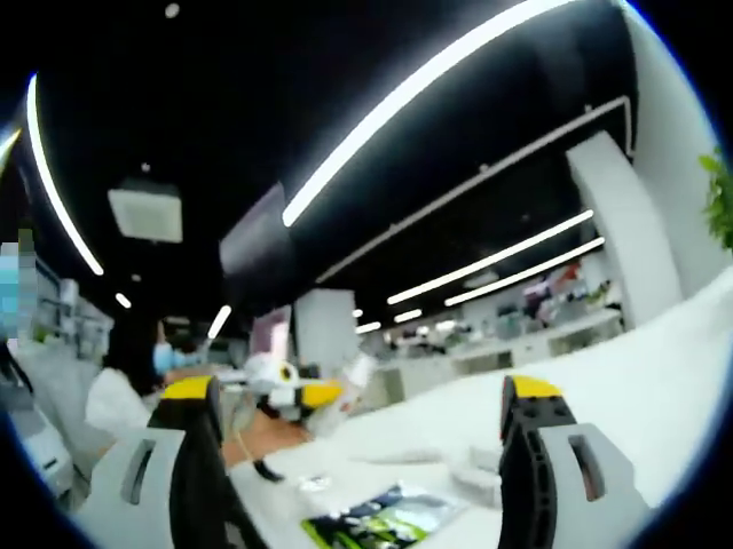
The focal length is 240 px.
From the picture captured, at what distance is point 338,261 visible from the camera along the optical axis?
4.333 metres

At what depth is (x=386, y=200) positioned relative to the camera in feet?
10.057

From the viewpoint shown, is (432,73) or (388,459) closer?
(388,459)

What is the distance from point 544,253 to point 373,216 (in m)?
3.348

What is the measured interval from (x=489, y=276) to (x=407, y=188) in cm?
271.8

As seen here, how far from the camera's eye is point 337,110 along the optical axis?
1808 mm

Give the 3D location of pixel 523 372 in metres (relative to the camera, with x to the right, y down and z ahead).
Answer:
(0.670, 0.406, 0.798)

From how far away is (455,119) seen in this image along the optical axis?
1931mm

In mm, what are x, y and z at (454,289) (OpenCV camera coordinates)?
(1912, 314, 4894)

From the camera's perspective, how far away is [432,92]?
1654 mm

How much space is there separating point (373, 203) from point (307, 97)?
1.674 meters

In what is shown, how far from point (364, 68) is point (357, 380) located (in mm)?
2128

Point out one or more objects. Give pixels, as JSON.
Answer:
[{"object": "green packet", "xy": [379, 524]}]

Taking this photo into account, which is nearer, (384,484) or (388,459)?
(384,484)

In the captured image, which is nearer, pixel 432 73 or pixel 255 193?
pixel 432 73

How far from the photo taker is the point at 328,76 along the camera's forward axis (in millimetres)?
1463

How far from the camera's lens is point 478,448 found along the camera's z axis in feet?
0.942

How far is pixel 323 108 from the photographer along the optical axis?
5.788ft
